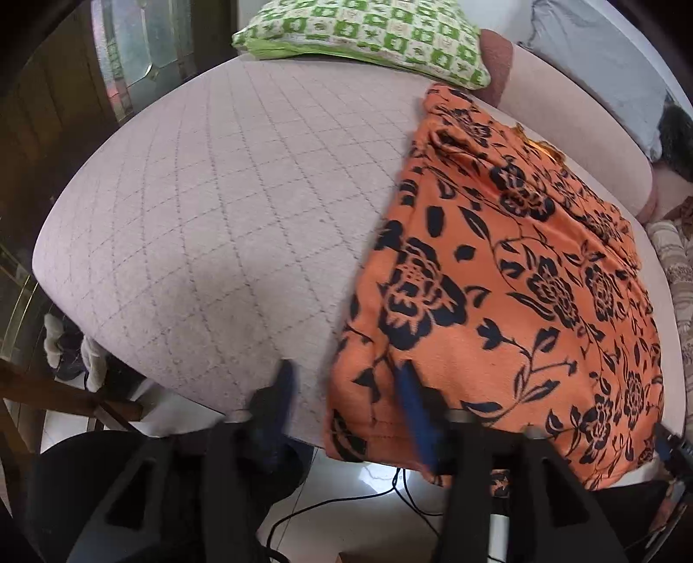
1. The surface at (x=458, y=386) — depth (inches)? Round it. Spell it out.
six inches
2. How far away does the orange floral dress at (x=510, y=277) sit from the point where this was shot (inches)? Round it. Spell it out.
seven inches
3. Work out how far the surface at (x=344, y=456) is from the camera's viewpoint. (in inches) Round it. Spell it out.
five inches
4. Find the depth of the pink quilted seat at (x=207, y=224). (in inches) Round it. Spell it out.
seven inches
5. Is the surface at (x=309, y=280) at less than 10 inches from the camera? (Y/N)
Y
